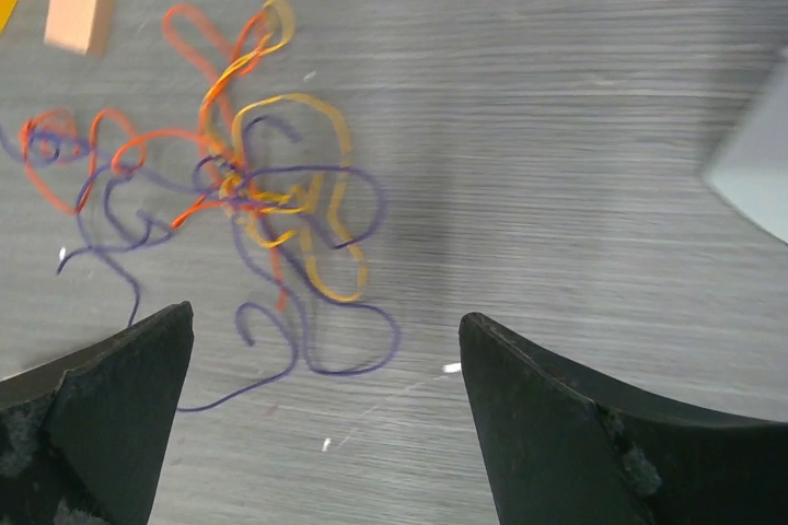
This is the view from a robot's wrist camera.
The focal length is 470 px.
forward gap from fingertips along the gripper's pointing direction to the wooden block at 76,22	6.3 inches
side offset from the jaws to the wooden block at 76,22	5.0 inches to the left
